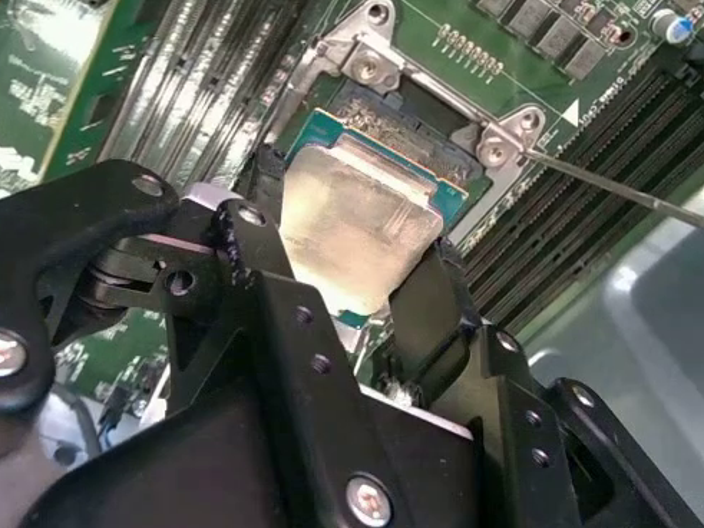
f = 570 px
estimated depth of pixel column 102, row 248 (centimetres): 8.9
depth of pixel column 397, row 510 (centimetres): 6.4
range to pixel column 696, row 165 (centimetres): 18.2
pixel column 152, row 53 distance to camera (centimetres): 15.2
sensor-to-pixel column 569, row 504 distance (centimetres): 8.2
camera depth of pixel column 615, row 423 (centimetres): 11.2
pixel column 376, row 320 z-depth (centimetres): 20.8
